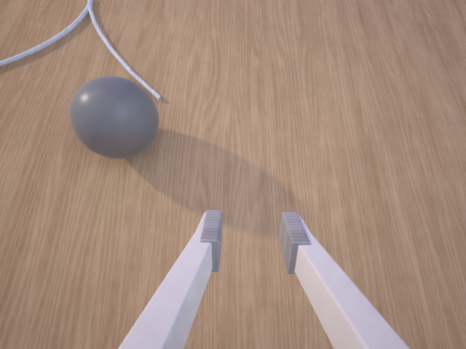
the ball L/R of the gripper = left
the surface at <285, 129> from gripper fingertips = 15 centimetres
gripper tip distance to the surface at <41, 292> = 17 centimetres
TCP vertical move in camera frame for the ball = up
the surface at <159, 235> L-R distance from jaws = 7 centimetres to the left
Image-frame vertical shift to point the gripper at the surface at <159, 235> = down
